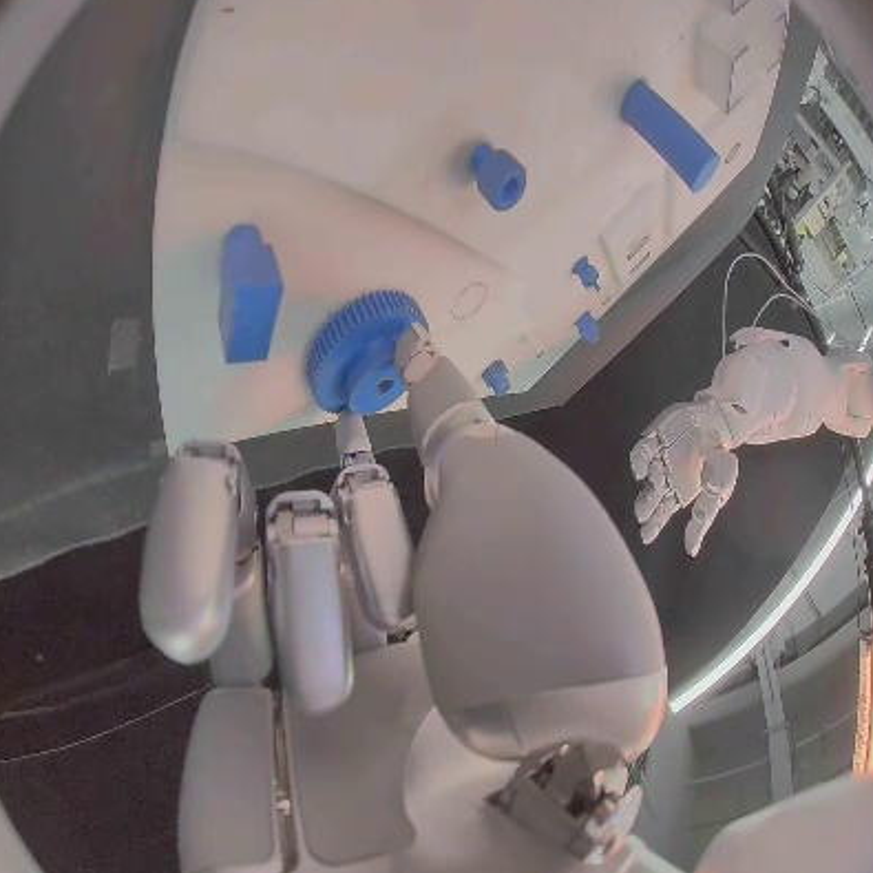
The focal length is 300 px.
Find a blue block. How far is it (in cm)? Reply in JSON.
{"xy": [250, 290], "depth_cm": 5.6}
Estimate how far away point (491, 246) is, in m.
0.125
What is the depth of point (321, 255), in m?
0.089
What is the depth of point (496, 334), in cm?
21.4
